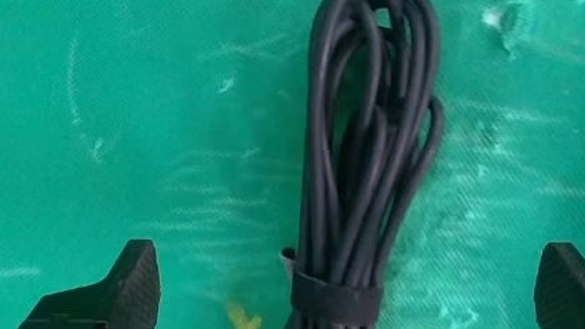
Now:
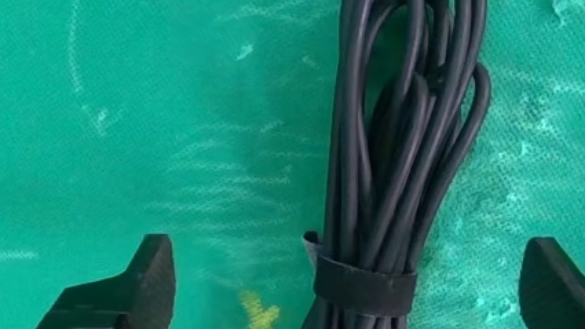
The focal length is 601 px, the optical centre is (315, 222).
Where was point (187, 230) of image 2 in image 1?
[177, 248]
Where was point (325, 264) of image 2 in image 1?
[299, 279]
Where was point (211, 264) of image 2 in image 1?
[199, 279]
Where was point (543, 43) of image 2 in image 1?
[495, 75]
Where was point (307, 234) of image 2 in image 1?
[285, 251]
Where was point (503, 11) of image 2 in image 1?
[458, 48]
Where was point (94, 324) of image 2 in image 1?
on the gripper
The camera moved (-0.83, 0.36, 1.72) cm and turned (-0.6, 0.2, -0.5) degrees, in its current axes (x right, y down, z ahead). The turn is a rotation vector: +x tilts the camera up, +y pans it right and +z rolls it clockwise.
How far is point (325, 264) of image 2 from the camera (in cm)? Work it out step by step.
Same point in image 1: (299, 279)
Lens distortion: small
With the camera's turn undone = (299, 279) rotated by (0.6, -0.2, 0.5) degrees = (296, 273)
Shift in x = 296 - 325 = -29 px
Pixels from centre = 296 - 315 = -19 px
Depth = (focal length · move right - pixels from centre · move ahead) / shift = (601 · (-0.83) - (-19) · 1.72) / (-29) = (-498.83 - (-32.68)) / (-29) = -466.15 / (-29) = 16.1 cm
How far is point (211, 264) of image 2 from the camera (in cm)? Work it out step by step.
Same point in image 1: (199, 279)
Lens distortion: small
With the camera's turn undone = (199, 279) rotated by (0.6, -0.2, 0.5) degrees = (196, 272)
Shift in x = 196 - 211 = -15 px
Pixels from centre = 196 - 315 = -119 px
Depth = (focal length · move right - pixels from centre · move ahead) / shift = (601 · (-0.83) - (-119) · 1.72) / (-15) = (-498.83 - (-204.68)) / (-15) = -294.15 / (-15) = 19.6 cm
